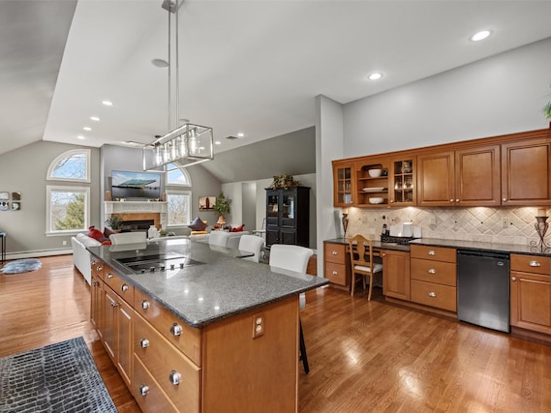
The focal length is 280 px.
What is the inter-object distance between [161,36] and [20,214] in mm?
7160

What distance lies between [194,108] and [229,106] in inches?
27.0

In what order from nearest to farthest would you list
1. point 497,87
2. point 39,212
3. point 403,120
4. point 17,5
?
point 17,5 < point 497,87 < point 403,120 < point 39,212

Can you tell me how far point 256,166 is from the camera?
348 inches

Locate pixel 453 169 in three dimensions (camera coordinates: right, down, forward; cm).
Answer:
(229, -47, 361)

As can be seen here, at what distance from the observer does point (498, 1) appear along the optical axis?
2500mm

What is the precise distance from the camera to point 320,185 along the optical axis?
4585 millimetres

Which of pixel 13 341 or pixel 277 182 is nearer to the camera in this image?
pixel 13 341

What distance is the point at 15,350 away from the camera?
264 centimetres

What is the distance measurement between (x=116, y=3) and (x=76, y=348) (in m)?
3.21

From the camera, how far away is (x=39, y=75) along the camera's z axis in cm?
356

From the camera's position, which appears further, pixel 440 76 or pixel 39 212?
pixel 39 212

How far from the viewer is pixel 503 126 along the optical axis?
343 centimetres

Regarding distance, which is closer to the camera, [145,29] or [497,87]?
[145,29]

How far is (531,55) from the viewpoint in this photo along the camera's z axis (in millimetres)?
3217

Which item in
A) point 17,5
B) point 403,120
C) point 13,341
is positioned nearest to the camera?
point 17,5

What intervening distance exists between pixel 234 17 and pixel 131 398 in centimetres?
332

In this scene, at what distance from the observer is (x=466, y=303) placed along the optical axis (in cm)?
319

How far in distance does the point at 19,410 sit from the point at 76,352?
74 centimetres

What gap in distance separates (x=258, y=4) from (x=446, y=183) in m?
3.07

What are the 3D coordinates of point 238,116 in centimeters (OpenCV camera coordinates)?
(-74, -182, 564)

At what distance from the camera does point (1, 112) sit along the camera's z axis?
437 centimetres

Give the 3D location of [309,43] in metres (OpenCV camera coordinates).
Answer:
(0.37, -1.81, 3.09)
